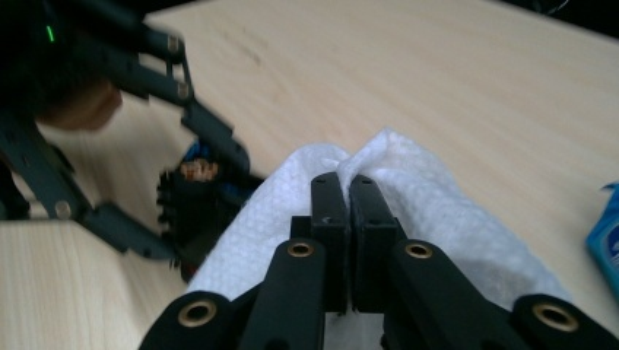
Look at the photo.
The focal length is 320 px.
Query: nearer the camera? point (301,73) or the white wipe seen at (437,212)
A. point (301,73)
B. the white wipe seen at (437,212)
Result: B.
